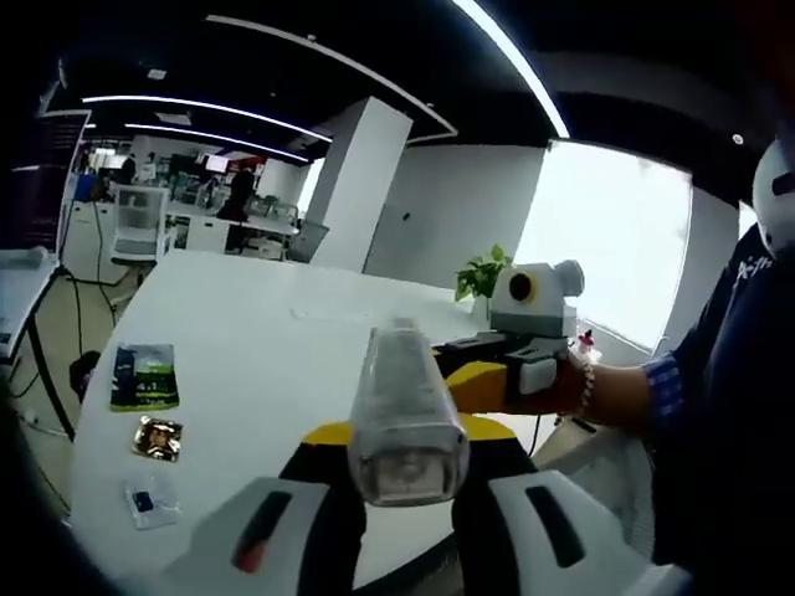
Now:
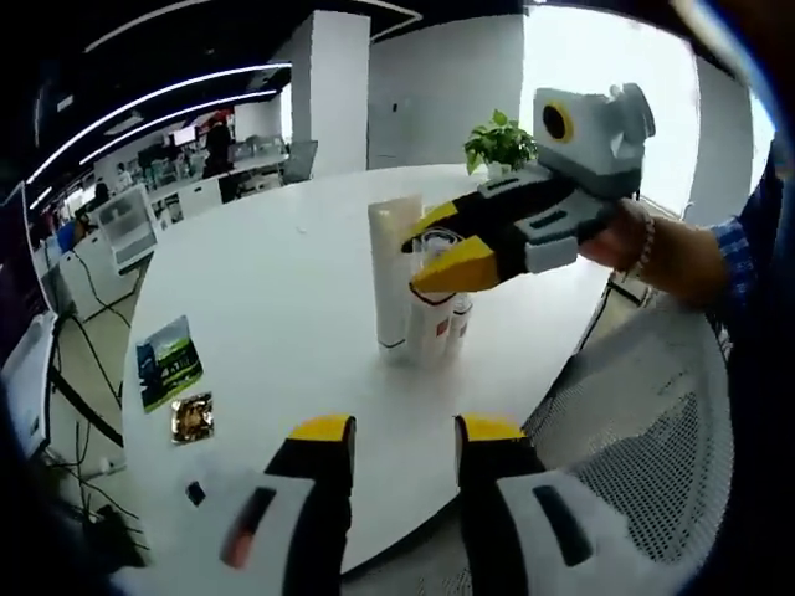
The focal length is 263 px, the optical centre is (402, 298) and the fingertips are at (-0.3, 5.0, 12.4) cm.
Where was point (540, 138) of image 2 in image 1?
[504, 301]
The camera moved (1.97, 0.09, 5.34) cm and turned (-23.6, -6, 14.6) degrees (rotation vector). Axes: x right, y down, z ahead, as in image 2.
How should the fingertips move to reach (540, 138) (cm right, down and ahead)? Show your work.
Match in image 1: (504, 301)
Lens distortion: too large to triangulate
Estimated depth ≈ 13.9 cm
Right of the camera ≈ 9.7 cm
Down from the camera ≈ -11.2 cm
Offset = (right, down, depth) - fingertips = (9.7, -11.2, 13.9) - (-0.3, 5.0, 12.4) = (10.0, -16.2, 1.5) cm
Between the fingers? no
